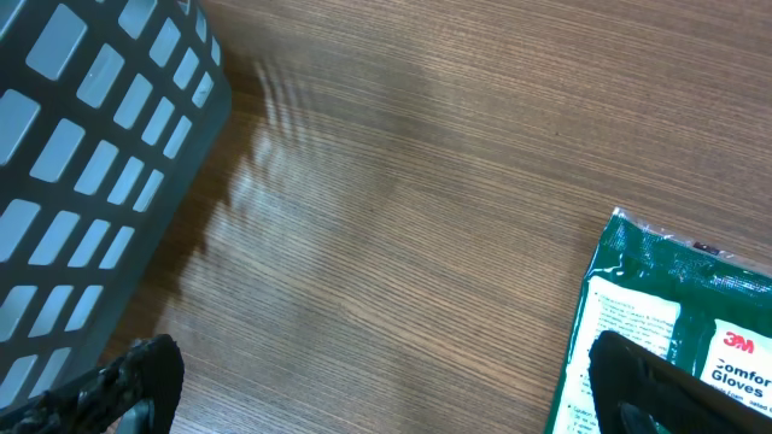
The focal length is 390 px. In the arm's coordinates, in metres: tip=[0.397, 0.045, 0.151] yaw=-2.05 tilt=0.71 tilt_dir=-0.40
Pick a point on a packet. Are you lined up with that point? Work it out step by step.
Packet: pixel (673, 293)
Where the gripper would land if it went straight down: (402, 333)
Gap right in the image ≈ 0.165 m
Gap up in the image ≈ 0.025 m
Image right, in the arm's axes = (cos(yaw), sin(yaw)) = (cos(-2.05), sin(-2.05)) = (-0.461, -0.887)
Image up, in the arm's axes = (-sin(yaw), cos(yaw)) = (0.887, -0.461)
Move = gap right × image right + gap up × image up = 0.165 × (-0.461, -0.887) + 0.025 × (0.887, -0.461) = (-0.054, -0.158) m
New position = tip + move = (0.397, 0.045) + (-0.054, -0.158) = (0.343, -0.113) m
Length of the move = √((-0.054)² + (-0.158)²) = 0.167 m
Lined up (within 0.02 m)? 0.167 ≥ 0.02, so no
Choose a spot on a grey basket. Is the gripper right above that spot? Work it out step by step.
Grey basket: pixel (116, 91)
Where the gripper would land if it went straight down: (402, 333)
Gap right in the image ≈ -0.130 m
Gap up in the image ≈ 0.111 m
Image right, in the arm's axes = (cos(yaw), sin(yaw)) = (cos(-2.05), sin(-2.05)) = (-0.461, -0.887)
Image up, in the arm's axes = (-sin(yaw), cos(yaw)) = (0.887, -0.461)
Move = gap right × image right + gap up × image up = -0.130 × (-0.461, -0.887) + 0.111 × (0.887, -0.461) = (0.158, 0.064) m
New position = tip + move = (0.397, 0.045) + (0.158, 0.064) = (0.555, 0.109) m
Length of the move = √(0.158² + 0.064²) = 0.170 m
Lined up (within 0.02 m)? 0.170 ≥ 0.02, so no
